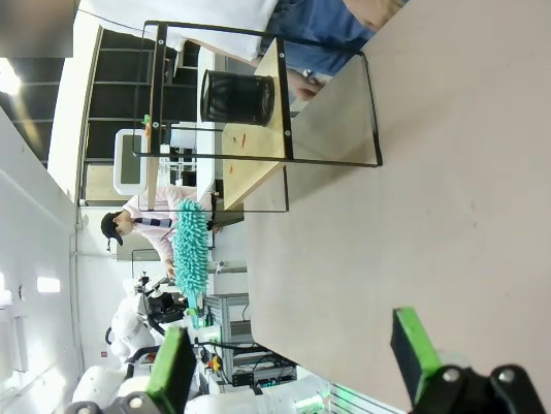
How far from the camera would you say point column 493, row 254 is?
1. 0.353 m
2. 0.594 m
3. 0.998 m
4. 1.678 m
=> 1
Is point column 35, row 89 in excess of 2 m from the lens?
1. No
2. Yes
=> 2
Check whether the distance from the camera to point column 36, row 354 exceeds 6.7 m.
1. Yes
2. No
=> 2
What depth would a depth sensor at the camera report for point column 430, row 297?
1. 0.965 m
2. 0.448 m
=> 2
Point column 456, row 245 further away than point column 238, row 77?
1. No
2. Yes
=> 1
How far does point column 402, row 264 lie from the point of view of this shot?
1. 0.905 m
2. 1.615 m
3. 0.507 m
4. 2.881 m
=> 3
